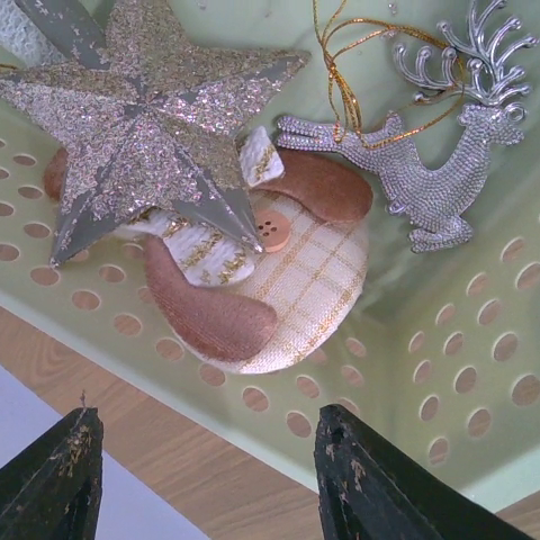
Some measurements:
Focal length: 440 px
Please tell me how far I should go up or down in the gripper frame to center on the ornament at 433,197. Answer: Up: 3.1 cm
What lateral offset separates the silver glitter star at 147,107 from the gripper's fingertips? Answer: Left: 1.8 cm
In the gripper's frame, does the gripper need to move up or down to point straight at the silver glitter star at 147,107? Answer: Up
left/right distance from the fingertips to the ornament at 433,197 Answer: Right: 7.7 cm
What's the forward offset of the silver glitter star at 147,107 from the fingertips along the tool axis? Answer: 7.1 cm
